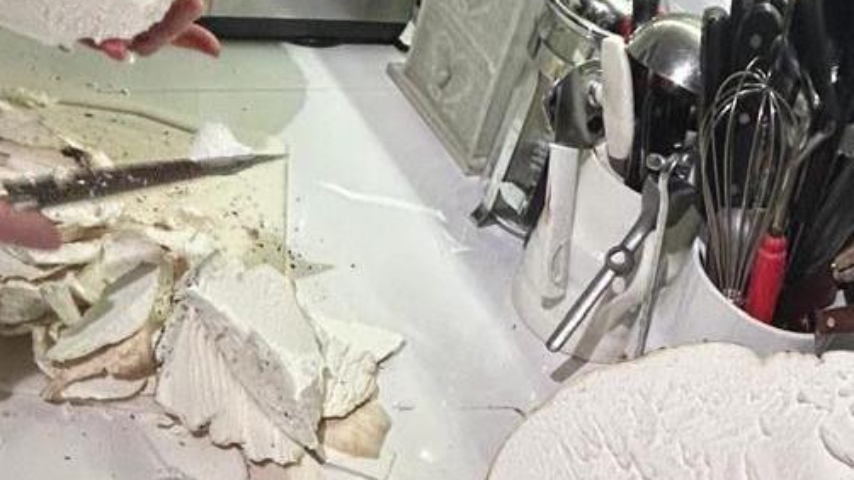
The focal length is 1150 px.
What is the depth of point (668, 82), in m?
0.805
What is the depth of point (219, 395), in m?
0.775
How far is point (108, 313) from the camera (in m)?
0.792
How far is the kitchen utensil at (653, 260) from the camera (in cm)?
84.4
